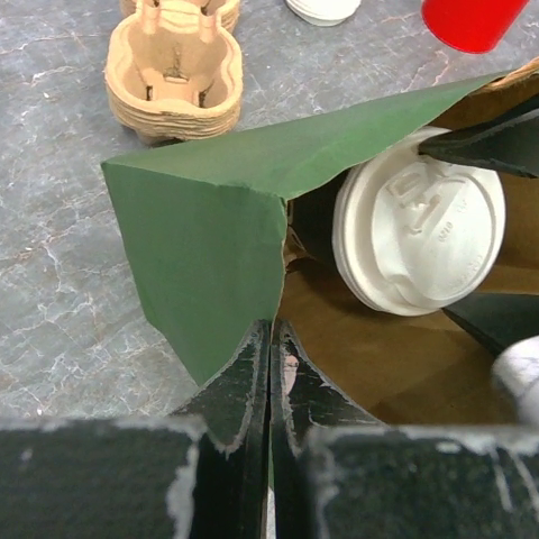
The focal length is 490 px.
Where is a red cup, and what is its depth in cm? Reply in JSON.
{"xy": [469, 23], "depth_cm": 55.0}
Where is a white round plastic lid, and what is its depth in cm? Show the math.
Pixel: (419, 204)
Edges: (340, 271), (499, 180)
Size in the image = √((499 - 340)² + (271 - 180)²) = 183 px
Physical size ≈ 8.6 cm
Depth = focal length × physical size / size in the image = 490 × 8.6 / 183 = 23.0 cm
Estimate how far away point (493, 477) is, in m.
0.031
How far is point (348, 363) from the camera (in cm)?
24.4
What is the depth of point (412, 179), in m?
0.211
